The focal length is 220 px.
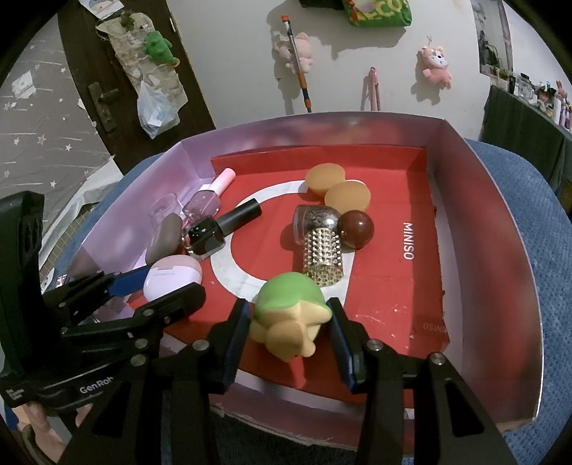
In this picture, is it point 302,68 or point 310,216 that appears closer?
point 310,216

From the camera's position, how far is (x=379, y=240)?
153 mm

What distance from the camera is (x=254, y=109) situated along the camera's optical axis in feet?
3.90

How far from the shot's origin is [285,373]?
111 mm

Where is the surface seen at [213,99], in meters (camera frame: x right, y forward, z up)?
(-0.486, 1.161, 0.990)

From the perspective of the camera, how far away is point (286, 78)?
0.98m

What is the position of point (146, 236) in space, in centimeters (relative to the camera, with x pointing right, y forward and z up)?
(-17.0, 22.6, 1.5)

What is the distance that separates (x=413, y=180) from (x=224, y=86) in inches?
55.64

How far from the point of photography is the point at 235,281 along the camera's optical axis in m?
0.16

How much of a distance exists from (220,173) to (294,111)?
116.0cm

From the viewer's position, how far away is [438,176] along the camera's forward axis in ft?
0.54

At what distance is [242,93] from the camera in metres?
1.11

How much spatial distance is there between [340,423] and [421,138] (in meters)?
0.23

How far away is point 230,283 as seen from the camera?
6.43 inches

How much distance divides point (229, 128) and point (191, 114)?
1.21m

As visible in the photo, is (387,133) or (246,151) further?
(246,151)

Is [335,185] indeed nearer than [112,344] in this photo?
No

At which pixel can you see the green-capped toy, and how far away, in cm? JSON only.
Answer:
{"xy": [290, 315], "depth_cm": 9.8}
